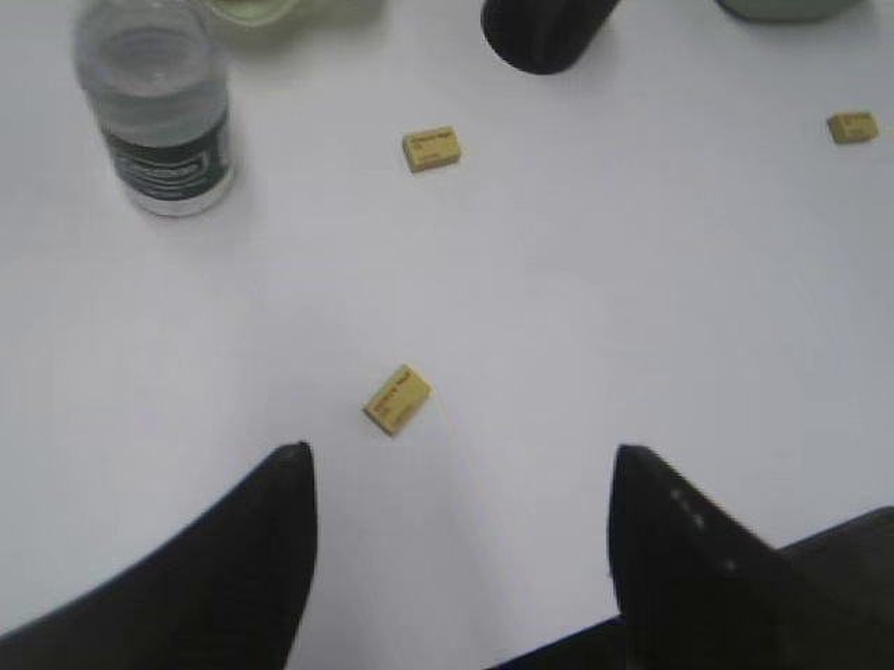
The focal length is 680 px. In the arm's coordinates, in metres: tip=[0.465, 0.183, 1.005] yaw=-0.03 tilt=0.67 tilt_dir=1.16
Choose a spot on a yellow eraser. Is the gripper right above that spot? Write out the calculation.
Yellow eraser: at (405, 391)
Where the gripper would land: (324, 491)
Offset right in the picture ≈ 0.034 m
Offset up in the picture ≈ 0.046 m
Picture right, in the arm's axes = (cos(yaw), sin(yaw)) = (cos(-0.03), sin(-0.03)) = (1.000, -0.030)
Picture up, in the arm's axes = (-sin(yaw), cos(yaw)) = (0.030, 1.000)
Move = offset right × picture right + offset up × picture up = 0.034 × (1.000, -0.030) + 0.046 × (0.030, 1.000) = (0.035, 0.045) m
New position = tip + move = (0.465, 0.183) + (0.035, 0.045) = (0.500, 0.228) m
Distance to move = √(0.035² + 0.045²) = 0.057 m
Lined up (within 0.02 m)? 0.057 ≥ 0.02, so no
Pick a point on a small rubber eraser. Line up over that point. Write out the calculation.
Small rubber eraser: at (852, 126)
Where the gripper would land: (324, 491)
Offset right in the picture ≈ 0.320 m
Offset up in the picture ≈ 0.233 m
Picture right, in the arm's axes = (cos(yaw), sin(yaw)) = (cos(-0.03), sin(-0.03)) = (1.000, -0.030)
Picture up, in the arm's axes = (-sin(yaw), cos(yaw)) = (0.030, 1.000)
Move = offset right × picture right + offset up × picture up = 0.320 × (1.000, -0.030) + 0.233 × (0.030, 1.000) = (0.327, 0.223) m
New position = tip + move = (0.465, 0.183) + (0.327, 0.223) = (0.792, 0.406) m
Distance to move = √(0.327² + 0.223²) = 0.396 m
Lined up before moving (within 0.02 m)? 0.396 ≥ 0.02, so no
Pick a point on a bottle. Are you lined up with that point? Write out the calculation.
Bottle: at (147, 55)
Where the gripper would land: (324, 491)
Offset right in the picture ≈ -0.084 m
Offset up in the picture ≈ 0.159 m
Picture right, in the arm's axes = (cos(yaw), sin(yaw)) = (cos(-0.03), sin(-0.03)) = (1.000, -0.030)
Picture up, in the arm's axes = (-sin(yaw), cos(yaw)) = (0.030, 1.000)
Move = offset right × picture right + offset up × picture up = -0.084 × (1.000, -0.030) + 0.159 × (0.030, 1.000) = (-0.079, 0.162) m
New position = tip + move = (0.465, 0.183) + (-0.079, 0.162) = (0.386, 0.345) m
Distance to move = √((-0.079)² + 0.162²) = 0.180 m
Lined up (within 0.02 m)? 0.180 ≥ 0.02, so no
